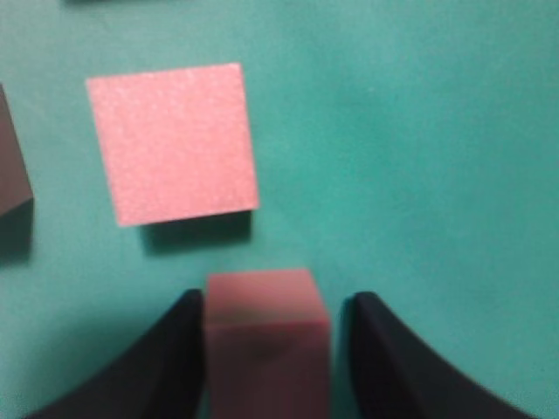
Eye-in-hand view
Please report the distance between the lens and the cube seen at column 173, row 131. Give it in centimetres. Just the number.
8.6
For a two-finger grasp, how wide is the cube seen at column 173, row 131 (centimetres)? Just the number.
3.0
